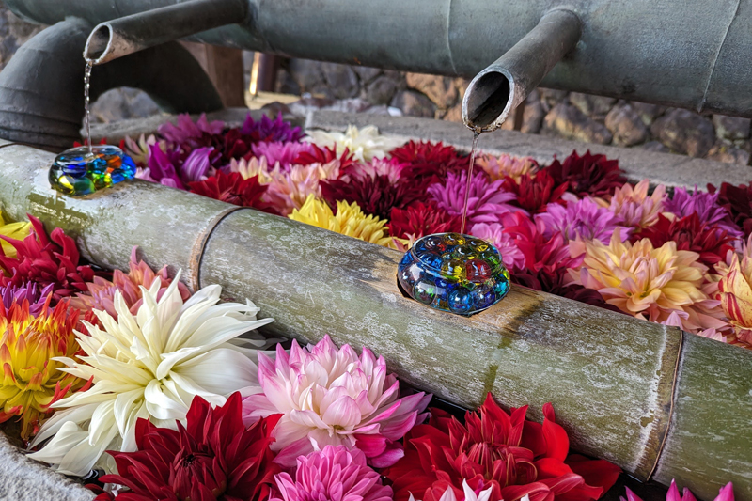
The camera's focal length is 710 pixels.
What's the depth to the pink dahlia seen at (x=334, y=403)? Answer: 50.5 cm.
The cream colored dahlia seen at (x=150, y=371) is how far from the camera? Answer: 57.3 cm.
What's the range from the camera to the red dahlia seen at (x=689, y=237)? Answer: 76.1 cm.
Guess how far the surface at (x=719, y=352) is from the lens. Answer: 52.2 cm.
